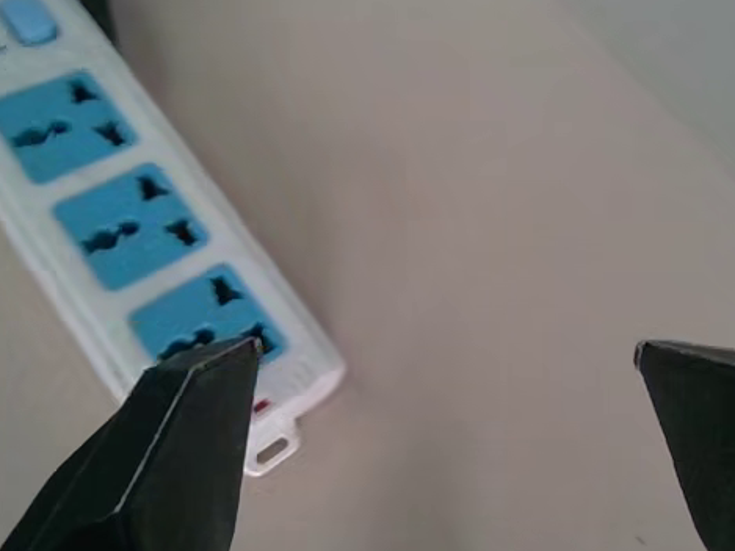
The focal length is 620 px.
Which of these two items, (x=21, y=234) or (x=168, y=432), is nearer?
(x=168, y=432)

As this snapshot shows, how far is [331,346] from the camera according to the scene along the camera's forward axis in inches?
7.96

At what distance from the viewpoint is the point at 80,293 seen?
18.5 cm

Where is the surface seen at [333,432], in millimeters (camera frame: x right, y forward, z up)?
(-12, 209, -53)

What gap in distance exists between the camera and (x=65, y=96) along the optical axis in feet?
0.689

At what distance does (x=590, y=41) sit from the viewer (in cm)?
33.9

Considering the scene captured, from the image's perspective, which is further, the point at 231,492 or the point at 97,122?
the point at 97,122

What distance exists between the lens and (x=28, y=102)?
0.206 metres

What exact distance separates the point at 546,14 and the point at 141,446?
0.340 m

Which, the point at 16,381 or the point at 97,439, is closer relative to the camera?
the point at 97,439

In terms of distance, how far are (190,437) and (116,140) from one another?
0.548 feet

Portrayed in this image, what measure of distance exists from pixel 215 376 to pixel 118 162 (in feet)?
0.480

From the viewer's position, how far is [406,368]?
0.746ft

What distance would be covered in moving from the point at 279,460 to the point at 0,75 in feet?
0.508

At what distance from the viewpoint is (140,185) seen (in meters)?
0.205

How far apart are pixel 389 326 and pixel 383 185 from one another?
6.4 cm

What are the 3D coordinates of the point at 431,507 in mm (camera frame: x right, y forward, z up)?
(22, 207, -79)

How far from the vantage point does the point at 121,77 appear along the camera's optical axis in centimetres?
21.9

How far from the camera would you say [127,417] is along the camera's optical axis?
6.9 centimetres

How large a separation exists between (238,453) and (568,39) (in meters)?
0.315

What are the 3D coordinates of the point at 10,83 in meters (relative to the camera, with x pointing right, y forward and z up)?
(-0.116, 0.208, 0.062)
